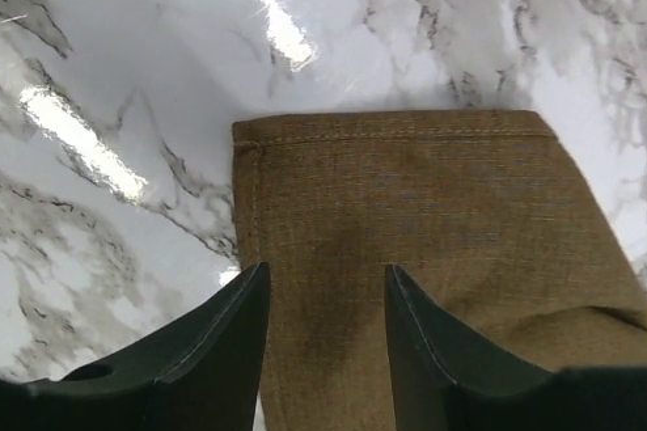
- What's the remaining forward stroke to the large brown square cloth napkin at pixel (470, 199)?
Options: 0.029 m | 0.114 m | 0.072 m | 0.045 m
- 0.045 m
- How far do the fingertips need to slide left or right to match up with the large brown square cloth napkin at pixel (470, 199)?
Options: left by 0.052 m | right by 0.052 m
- right by 0.052 m
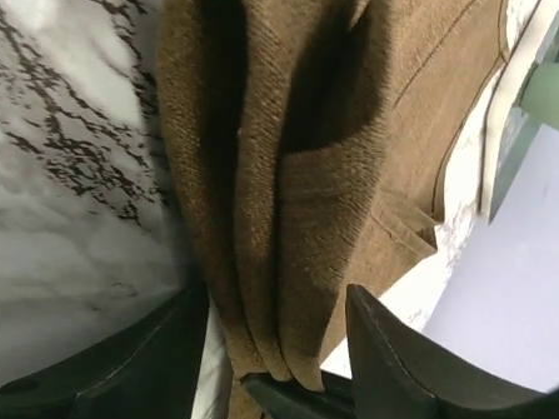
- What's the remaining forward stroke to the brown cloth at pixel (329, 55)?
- 0.019 m
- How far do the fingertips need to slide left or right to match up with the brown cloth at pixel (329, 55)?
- right by 0.014 m
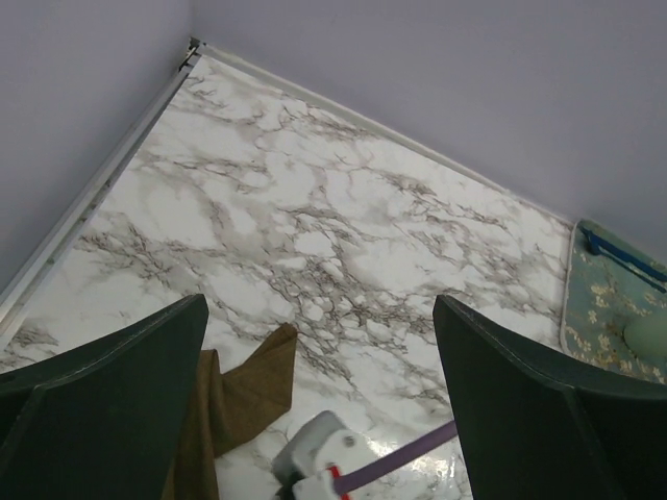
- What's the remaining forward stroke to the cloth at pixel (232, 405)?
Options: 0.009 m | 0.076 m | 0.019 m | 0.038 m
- 0.076 m
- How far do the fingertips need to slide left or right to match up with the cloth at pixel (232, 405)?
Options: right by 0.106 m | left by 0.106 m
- left by 0.106 m
